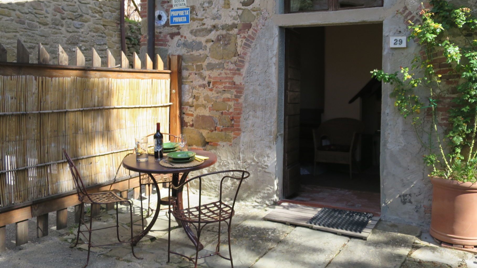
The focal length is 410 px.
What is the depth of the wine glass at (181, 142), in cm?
395.3
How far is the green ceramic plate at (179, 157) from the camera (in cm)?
362.5
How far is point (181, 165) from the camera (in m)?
3.561
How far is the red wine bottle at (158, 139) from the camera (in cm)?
389.1
